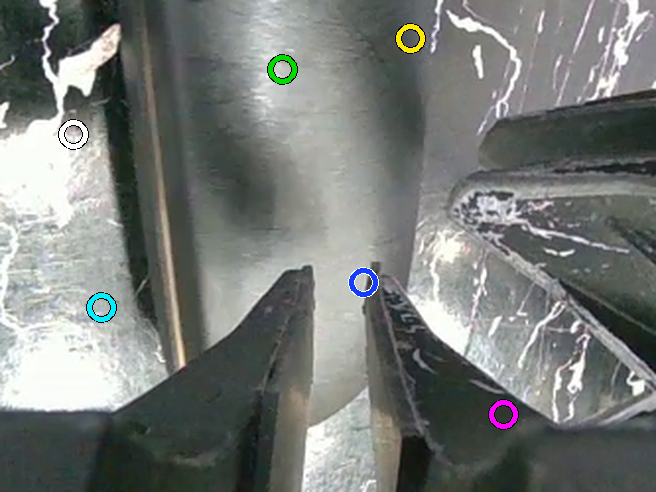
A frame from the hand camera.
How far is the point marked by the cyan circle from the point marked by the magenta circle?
Best guess: 13.5 cm.

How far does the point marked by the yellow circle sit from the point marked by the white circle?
They're about 7.8 cm apart.

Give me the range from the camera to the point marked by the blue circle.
The point marked by the blue circle sits about 19.8 cm away.

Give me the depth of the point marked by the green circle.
Its depth is about 15.7 cm.

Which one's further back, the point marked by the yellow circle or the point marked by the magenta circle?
The point marked by the yellow circle is farther.

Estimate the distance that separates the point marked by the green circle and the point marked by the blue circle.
Roughly 6.4 cm.

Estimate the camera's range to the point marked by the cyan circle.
It's roughly 19.3 cm from the lens.

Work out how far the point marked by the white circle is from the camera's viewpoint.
Approximately 16.5 cm.

